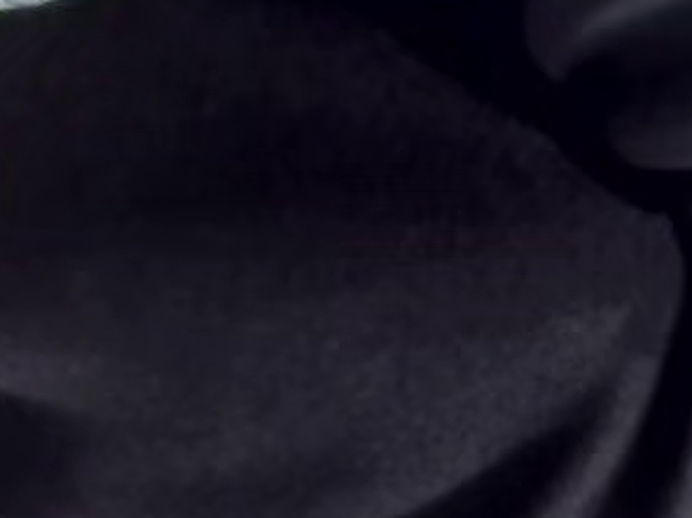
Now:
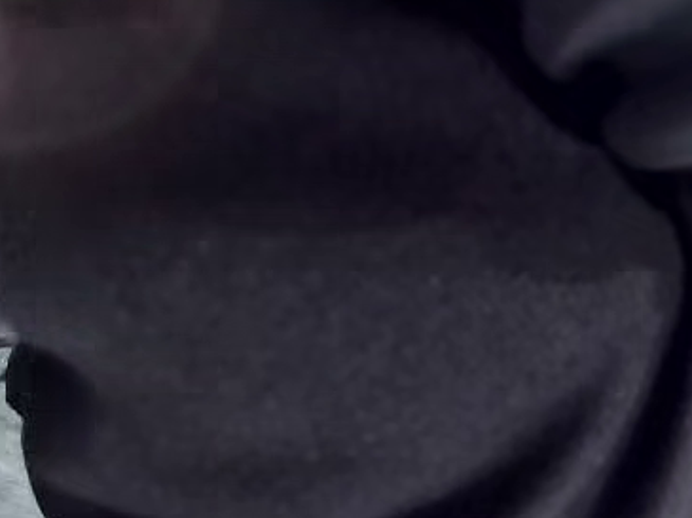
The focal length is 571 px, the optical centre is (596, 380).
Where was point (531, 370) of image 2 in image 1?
moved
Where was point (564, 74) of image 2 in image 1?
on the gripper
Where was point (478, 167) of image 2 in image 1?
on the gripper
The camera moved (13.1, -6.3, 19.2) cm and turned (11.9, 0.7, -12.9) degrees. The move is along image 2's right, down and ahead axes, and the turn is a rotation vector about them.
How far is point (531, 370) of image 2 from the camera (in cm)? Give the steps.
Match in image 1: it moved, so can't triangulate
Depth by eye ~ 6.3 cm
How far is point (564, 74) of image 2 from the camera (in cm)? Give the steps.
Match in image 1: it moves with the camera, so can't triangulate
Depth by eye ~ 5.5 cm
